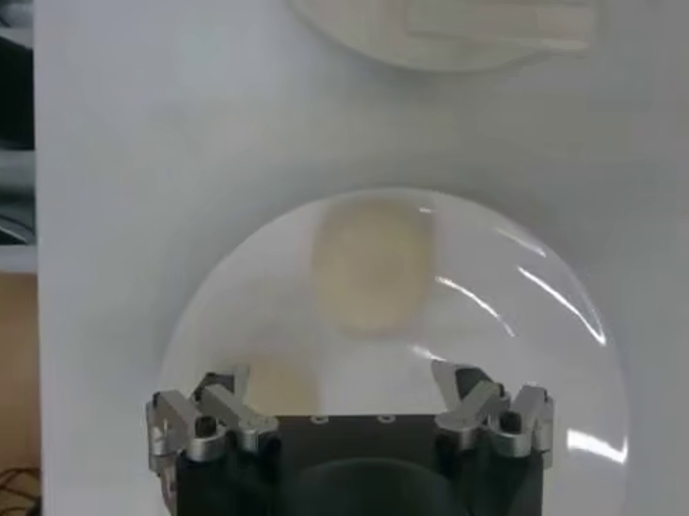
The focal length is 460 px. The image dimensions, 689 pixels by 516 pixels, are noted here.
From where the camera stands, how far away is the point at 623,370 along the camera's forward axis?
0.33 metres

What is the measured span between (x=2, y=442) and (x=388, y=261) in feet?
3.82

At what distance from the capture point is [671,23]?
338mm

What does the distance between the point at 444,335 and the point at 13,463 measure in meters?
1.16

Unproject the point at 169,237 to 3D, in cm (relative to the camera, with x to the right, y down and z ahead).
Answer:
(-12.1, -1.4, 31.3)

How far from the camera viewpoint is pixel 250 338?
30.2cm

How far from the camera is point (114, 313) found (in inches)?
12.18

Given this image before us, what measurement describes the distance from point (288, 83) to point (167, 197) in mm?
115

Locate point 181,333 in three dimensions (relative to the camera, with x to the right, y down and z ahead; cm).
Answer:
(-10.4, 4.8, 28.9)

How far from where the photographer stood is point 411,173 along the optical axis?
326 mm

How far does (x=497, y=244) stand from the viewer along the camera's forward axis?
0.31 meters

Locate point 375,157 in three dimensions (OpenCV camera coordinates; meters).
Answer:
(0.021, -0.070, 0.325)

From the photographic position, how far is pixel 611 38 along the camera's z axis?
13.22 inches

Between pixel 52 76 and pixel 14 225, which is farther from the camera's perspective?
pixel 14 225

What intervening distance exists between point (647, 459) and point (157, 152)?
0.41 metres

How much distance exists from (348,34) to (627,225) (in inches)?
9.35

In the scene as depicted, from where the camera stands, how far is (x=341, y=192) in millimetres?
323

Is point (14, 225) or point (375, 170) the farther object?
point (14, 225)

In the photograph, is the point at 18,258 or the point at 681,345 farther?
the point at 18,258

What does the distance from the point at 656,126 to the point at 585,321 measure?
0.488 ft

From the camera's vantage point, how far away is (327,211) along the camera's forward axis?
29.6 cm
